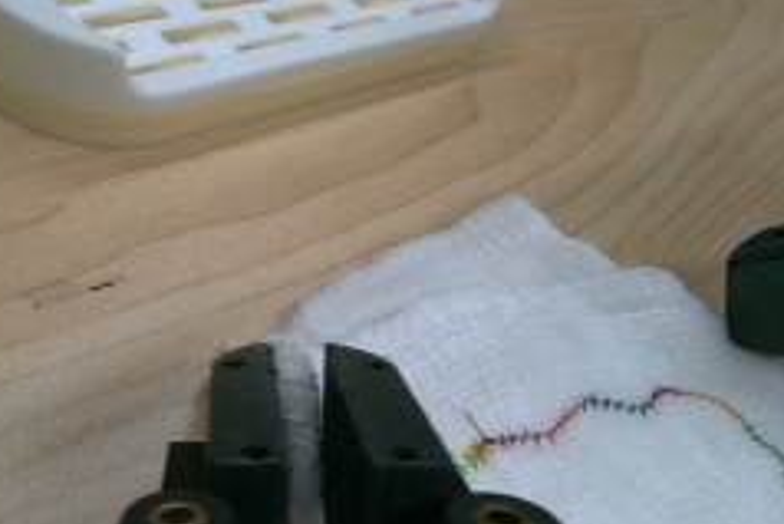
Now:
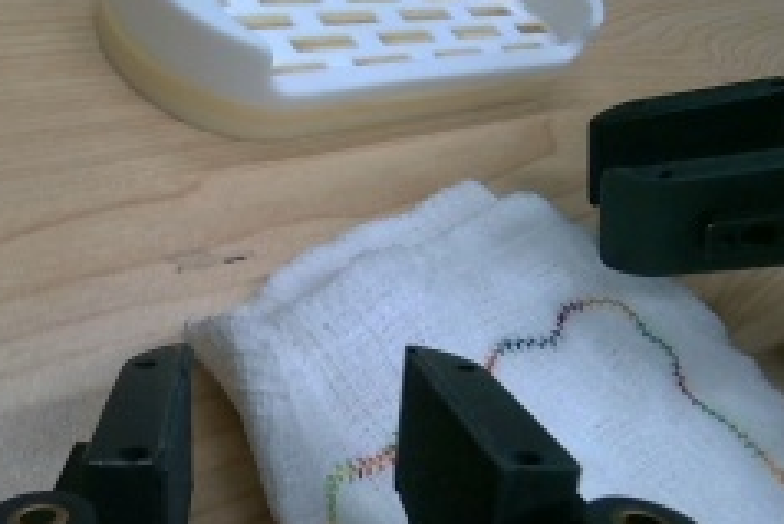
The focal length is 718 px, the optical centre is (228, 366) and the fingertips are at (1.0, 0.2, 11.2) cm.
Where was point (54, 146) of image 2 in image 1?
out of view
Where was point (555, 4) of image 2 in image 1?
out of view
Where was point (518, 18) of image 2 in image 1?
out of view
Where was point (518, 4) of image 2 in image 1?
out of view
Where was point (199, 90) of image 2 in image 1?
[54, 102]
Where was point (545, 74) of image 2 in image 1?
[464, 34]
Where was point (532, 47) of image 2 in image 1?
[447, 7]
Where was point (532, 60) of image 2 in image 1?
[447, 22]
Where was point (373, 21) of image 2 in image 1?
out of view
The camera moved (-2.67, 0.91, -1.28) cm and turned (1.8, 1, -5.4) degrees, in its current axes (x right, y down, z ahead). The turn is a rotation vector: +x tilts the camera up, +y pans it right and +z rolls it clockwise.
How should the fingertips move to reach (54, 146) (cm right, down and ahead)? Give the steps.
In image 1: out of view, so can't triangulate
Depth by eye ≈ 15.1 cm
Right of the camera = (x - centre x) * depth / focal length = (54 - 228) * 15.1 / 718 = -3.7 cm
Down from the camera = (y - centre y) * depth / focal length = (146 - 366) * 15.1 / 718 = -4.6 cm
Offset = (right, down, depth) - fingertips = (-3.7, -4.6, 15.1) - (1.0, 0.2, 11.2) = (-4.7, -4.8, 3.9) cm
Between the fingers? no
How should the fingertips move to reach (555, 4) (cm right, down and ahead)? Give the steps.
In image 1: out of view, so can't triangulate
Depth by eye ≈ 23.3 cm
Right of the camera ≈ 10.7 cm
Down from the camera ≈ -11.9 cm
Offset = (right, down, depth) - fingertips = (10.7, -11.9, 23.3) - (1.0, 0.2, 11.2) = (9.7, -12.1, 12.1) cm
Between the fingers? no
